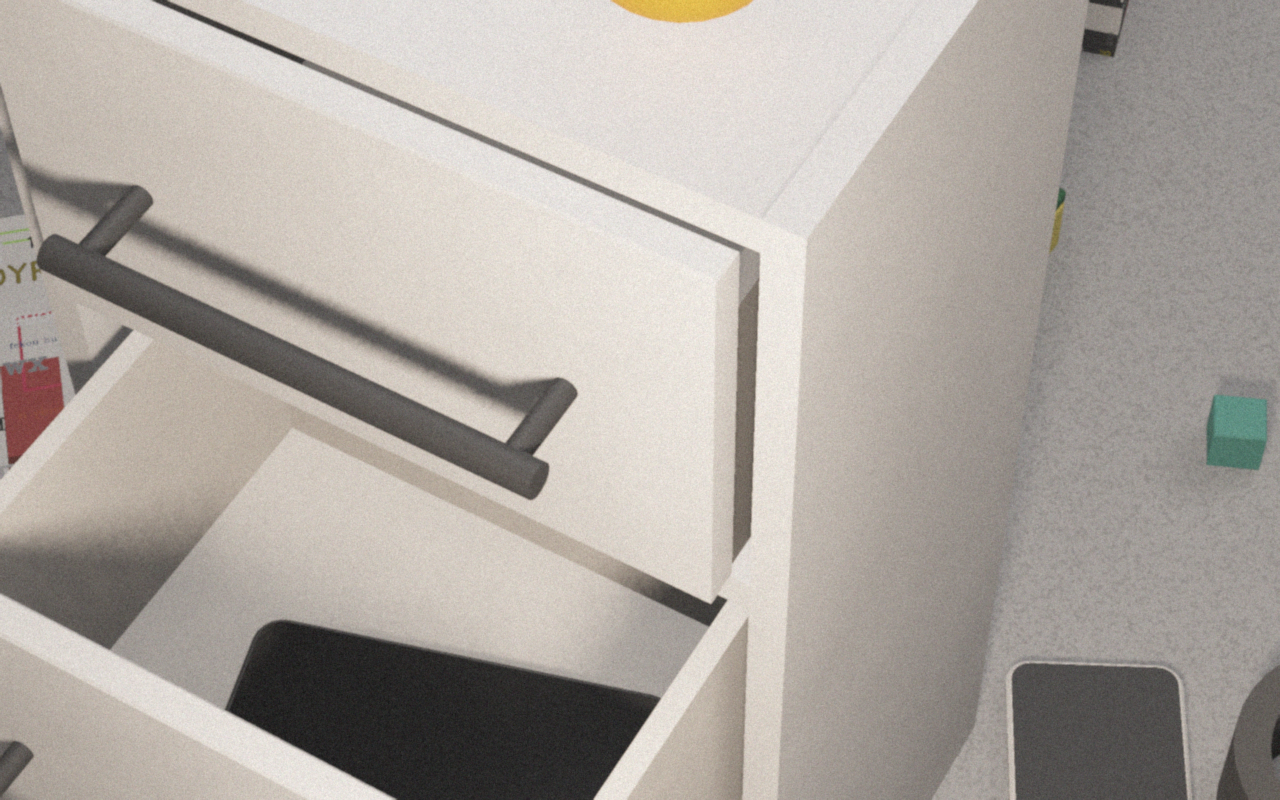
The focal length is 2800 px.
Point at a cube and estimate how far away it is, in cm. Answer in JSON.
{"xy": [1236, 432], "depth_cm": 120.6}
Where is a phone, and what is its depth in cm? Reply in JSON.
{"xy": [434, 716], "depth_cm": 94.1}
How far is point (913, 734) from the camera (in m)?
1.035
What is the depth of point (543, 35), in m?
0.712
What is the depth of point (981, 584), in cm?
103.5
